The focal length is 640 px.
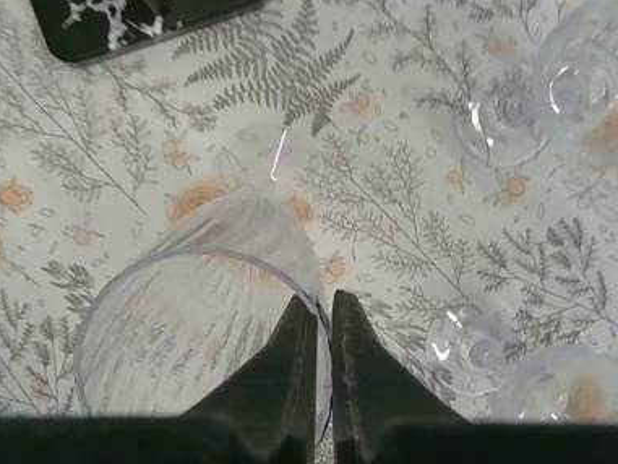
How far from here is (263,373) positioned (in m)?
0.095

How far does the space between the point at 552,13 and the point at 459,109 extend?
0.089 metres

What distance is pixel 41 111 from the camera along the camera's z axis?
392 mm

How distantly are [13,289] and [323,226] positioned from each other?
19.7 cm

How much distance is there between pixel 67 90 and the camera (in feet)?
1.287

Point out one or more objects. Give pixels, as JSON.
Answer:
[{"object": "clear wine glass", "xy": [195, 317]}]

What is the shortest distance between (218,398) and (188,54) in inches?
13.48

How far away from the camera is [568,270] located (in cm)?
42.5

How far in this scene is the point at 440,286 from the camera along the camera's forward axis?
0.420 m

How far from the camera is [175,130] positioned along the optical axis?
0.399 m

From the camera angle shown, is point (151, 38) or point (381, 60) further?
point (381, 60)

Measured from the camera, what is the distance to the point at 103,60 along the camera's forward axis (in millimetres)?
391

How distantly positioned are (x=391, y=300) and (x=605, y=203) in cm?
16.0

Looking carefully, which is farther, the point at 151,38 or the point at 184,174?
the point at 184,174

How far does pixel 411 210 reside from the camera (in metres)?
0.414

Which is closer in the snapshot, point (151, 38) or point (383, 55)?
point (151, 38)

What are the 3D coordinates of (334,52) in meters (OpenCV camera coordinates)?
(0.017, -0.114, 0.402)

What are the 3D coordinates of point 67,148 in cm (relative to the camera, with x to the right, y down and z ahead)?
(-14.8, -5.1, 39.5)
